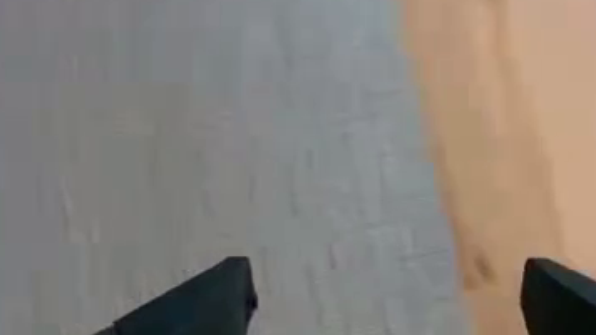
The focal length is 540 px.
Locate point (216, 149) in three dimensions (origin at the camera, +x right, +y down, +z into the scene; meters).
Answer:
(-0.039, -0.008, 0.276)

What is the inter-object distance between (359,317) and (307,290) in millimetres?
29

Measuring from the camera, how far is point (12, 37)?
0.279m

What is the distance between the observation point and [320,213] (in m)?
0.275

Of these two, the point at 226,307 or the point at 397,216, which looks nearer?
the point at 226,307

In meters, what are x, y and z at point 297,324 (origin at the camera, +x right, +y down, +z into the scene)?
(0.000, 0.077, 0.264)

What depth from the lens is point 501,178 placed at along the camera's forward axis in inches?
11.42

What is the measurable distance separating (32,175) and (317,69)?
0.146 meters

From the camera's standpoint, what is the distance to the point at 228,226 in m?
0.270

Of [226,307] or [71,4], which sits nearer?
[226,307]

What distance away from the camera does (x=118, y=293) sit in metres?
0.259

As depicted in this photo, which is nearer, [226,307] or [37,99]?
[226,307]

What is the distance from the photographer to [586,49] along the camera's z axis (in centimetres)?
30.8

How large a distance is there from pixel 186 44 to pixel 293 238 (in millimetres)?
112

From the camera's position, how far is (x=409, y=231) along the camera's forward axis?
0.913ft

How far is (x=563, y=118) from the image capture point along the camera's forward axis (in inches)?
11.78

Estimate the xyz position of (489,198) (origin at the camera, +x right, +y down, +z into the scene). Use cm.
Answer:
(10.4, 1.7, 28.7)

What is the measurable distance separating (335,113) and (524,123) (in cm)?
10.8

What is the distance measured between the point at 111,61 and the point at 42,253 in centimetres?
9.7

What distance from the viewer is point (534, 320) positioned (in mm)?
97

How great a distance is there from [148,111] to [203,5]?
0.062 m
